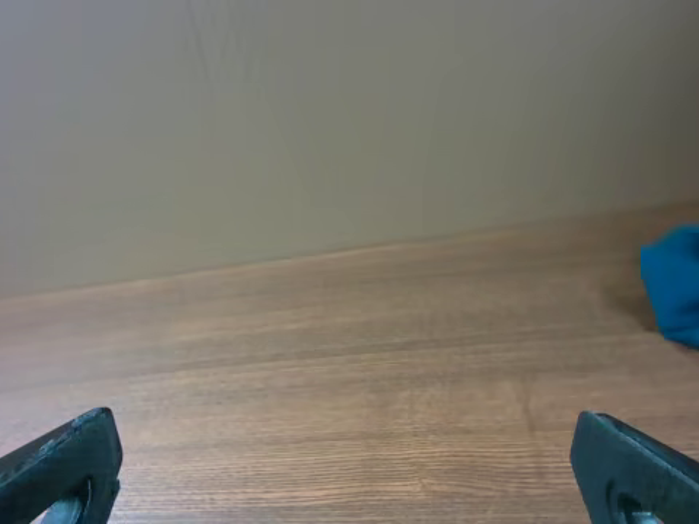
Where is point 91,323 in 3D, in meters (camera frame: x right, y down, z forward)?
(-0.321, 0.077, 0.590)

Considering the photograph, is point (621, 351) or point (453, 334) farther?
point (453, 334)

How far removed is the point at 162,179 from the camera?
617mm

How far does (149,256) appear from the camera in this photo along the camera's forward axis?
674mm

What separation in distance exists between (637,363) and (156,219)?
0.578 meters

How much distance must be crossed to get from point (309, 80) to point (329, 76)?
0.024 meters

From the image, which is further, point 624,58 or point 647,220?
point 647,220

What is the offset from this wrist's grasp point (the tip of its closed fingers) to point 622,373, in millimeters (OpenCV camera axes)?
(199, 47, 247)

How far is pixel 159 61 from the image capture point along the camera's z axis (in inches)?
21.49

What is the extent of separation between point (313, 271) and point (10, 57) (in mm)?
439

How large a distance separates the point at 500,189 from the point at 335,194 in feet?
0.672

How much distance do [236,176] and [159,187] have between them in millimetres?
107

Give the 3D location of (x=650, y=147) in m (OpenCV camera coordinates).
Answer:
(0.350, -0.133, 0.539)

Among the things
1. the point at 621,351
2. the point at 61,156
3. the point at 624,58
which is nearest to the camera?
the point at 621,351

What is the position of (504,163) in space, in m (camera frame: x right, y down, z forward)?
(0.187, -0.118, 0.564)

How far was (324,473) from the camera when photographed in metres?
0.316

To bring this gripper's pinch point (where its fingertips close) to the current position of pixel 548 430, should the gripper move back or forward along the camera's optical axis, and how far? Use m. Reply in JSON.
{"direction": "forward", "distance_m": 0.216}

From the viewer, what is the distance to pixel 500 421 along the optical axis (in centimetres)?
32.5

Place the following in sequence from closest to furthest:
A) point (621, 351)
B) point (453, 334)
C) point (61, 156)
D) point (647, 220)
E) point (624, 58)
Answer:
point (621, 351)
point (453, 334)
point (624, 58)
point (647, 220)
point (61, 156)

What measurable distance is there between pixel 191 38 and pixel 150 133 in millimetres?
129

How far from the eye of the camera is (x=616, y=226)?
545mm

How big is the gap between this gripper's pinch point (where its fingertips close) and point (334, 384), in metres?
0.308

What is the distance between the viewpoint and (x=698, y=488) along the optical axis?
63 millimetres

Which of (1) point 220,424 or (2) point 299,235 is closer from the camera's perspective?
(1) point 220,424

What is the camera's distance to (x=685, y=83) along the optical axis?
19.87 inches

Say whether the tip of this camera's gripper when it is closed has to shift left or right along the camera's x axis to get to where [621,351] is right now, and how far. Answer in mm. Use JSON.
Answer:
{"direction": "right", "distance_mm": 210}

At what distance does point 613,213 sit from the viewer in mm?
576
